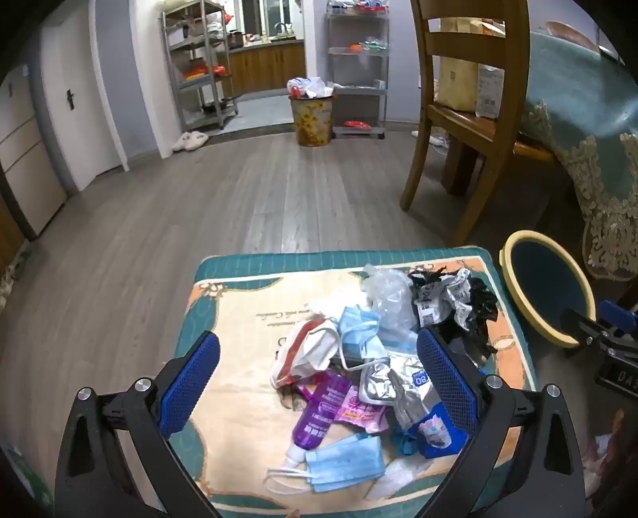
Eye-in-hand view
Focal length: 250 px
Is the distance from the camera to the spot at pixel (285, 83) greater than the distance to the spot at pixel (321, 142)?
Answer:
yes
Work out which of the spot at pixel (174, 383) and the spot at pixel (271, 142) is closer to the camera. Reply in plain English.
Answer:
Going with the spot at pixel (174, 383).
Is the spot at pixel (418, 88) more than 0.56 meters from where the picture was taken?
Answer:
yes
I want the depth gap: how far behind the spot at pixel (178, 230) is the spot at pixel (246, 103)? Reply in plain English.
Answer:
Depth difference is 1.68 meters.
